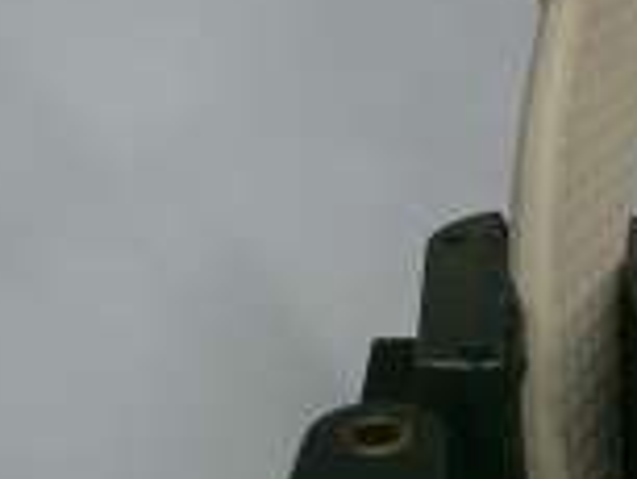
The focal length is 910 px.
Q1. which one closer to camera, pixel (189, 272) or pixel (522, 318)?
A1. Pixel (522, 318).

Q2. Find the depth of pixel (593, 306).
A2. 85 millimetres.

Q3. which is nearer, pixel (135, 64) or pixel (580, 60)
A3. Pixel (580, 60).

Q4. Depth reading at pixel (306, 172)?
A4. 187 millimetres.

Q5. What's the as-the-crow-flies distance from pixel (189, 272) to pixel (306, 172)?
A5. 31 millimetres.

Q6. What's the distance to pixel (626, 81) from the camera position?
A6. 90 millimetres.

